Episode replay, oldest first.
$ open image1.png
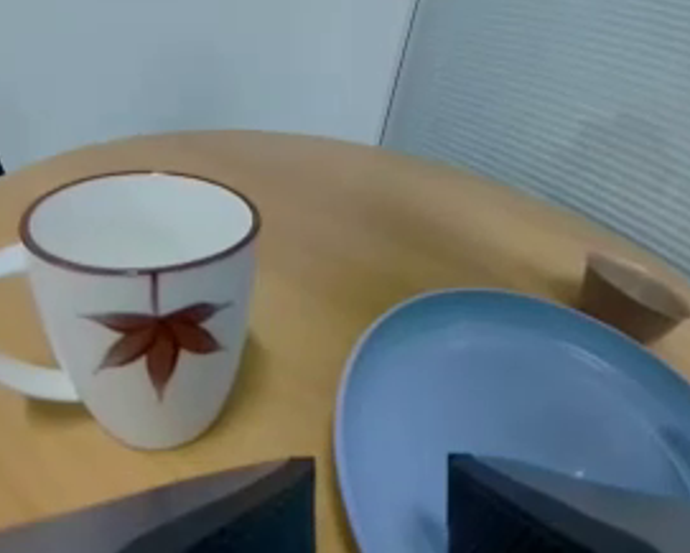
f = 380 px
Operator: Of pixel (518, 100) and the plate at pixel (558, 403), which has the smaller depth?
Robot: The plate at pixel (558, 403)
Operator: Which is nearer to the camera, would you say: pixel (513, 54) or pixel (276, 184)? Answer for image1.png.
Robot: Pixel (276, 184)
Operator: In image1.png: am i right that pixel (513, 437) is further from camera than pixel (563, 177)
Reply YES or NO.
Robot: NO
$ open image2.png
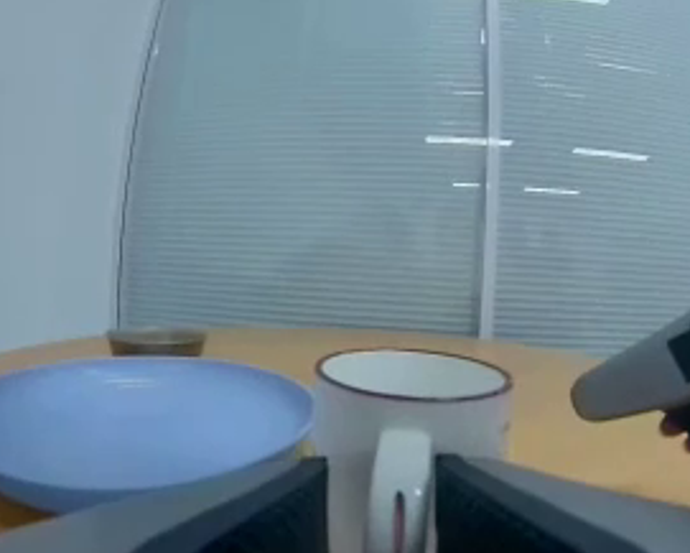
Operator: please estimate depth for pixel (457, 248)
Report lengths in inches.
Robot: 36.5 inches
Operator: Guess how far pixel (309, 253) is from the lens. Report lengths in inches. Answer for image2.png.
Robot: 39.2 inches
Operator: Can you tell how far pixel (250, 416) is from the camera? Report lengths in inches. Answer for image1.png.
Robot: 6.9 inches
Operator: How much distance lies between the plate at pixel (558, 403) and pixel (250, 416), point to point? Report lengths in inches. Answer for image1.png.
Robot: 7.1 inches
